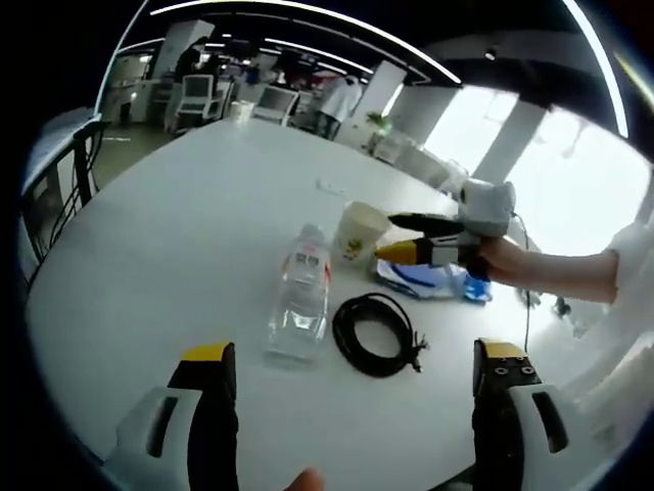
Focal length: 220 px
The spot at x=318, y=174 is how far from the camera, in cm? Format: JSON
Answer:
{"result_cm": 55.7}
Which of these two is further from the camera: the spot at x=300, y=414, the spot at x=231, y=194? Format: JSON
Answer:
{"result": "spot at x=231, y=194"}
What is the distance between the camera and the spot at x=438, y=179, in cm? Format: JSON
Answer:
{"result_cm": 152.0}
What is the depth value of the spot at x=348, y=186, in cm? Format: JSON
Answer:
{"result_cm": 58.2}
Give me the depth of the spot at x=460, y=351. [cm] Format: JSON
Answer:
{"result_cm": 29.3}
